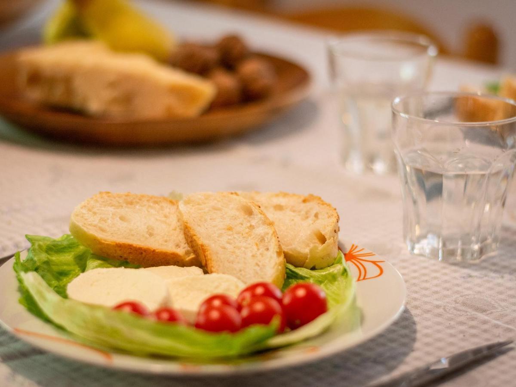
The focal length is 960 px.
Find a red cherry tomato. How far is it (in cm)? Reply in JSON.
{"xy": [219, 319], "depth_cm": 46.0}
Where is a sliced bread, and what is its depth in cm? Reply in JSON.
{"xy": [132, 229], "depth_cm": 56.7}
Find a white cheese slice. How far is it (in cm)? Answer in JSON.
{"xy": [119, 288], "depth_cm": 49.4}
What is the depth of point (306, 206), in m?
0.604
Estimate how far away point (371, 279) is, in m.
0.528
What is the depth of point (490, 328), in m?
0.537
